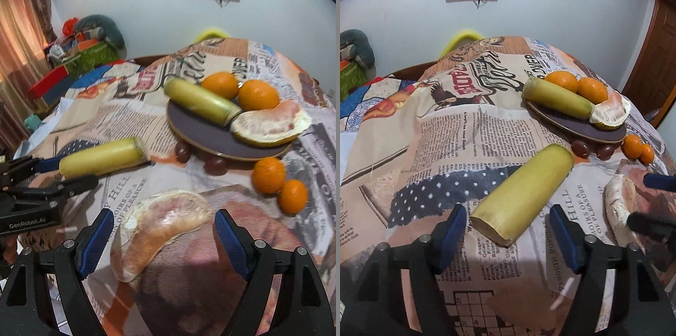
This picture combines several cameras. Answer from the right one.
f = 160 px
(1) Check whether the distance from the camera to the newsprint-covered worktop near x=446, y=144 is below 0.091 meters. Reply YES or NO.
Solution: NO
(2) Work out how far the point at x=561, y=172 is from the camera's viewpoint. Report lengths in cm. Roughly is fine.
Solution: 13 centimeters
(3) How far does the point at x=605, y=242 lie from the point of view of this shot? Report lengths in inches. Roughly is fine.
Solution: 4 inches
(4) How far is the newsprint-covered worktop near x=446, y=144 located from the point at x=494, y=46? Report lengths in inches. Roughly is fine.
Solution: 18 inches
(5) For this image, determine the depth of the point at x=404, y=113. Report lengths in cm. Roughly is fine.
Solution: 21 centimeters
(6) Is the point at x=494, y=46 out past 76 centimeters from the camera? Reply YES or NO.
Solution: NO
